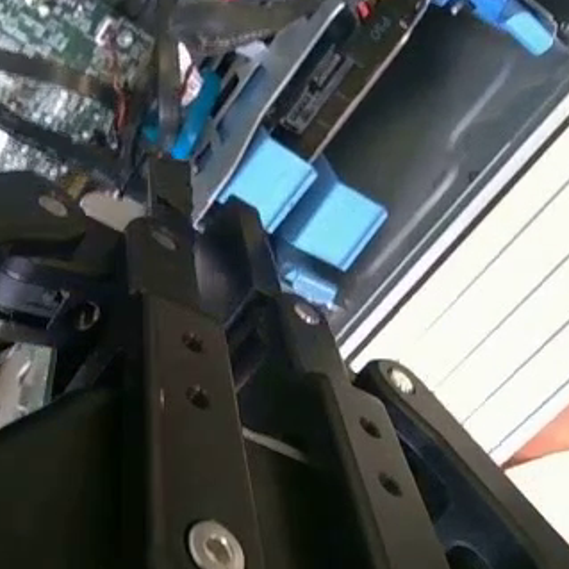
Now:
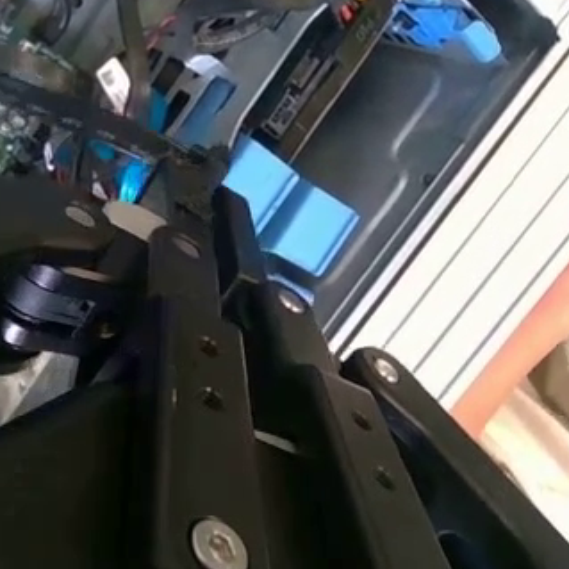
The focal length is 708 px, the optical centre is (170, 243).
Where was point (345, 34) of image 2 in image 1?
[362, 32]
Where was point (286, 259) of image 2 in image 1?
[308, 253]
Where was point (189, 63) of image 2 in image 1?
[240, 48]
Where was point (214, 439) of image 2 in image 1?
on the gripper
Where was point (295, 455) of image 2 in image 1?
on the gripper
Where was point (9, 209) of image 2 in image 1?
on the gripper
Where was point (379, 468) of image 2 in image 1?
on the gripper
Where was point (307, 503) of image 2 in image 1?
on the gripper
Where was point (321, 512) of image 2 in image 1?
on the gripper
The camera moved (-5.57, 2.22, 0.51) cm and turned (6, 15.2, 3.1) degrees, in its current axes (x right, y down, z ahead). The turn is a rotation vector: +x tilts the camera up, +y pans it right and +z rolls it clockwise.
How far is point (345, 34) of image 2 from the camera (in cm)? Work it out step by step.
Same point in image 1: (362, 32)
Lens distortion: small
With the camera's turn undone = (362, 32) rotated by (-6, -15.2, -3.1) degrees = (158, 112)
Shift in x = 158 - 345 = -187 px
Pixels from centre = 158 - 170 = -12 px
Depth = (focal length · move right - pixels from centre · move ahead) / shift = (708 · (-5.57) - (-12) · 0.51) / (-187) = (-3943.56 - (-6.12)) / (-187) = -3937.44 / (-187) = 21.1 cm
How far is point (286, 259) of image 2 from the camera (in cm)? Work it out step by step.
Same point in image 1: (308, 253)
Lens distortion: small
With the camera's turn undone = (308, 253) rotated by (-6, -15.2, -3.1) degrees = (121, 325)
Shift in x = 121 - 286 = -165 px
Pixels from centre = 121 - 170 = -49 px
Depth = (focal length · move right - pixels from centre · move ahead) / shift = (708 · (-5.57) - (-49) · 0.51) / (-165) = (-3943.56 - (-24.99)) / (-165) = -3918.57 / (-165) = 23.7 cm
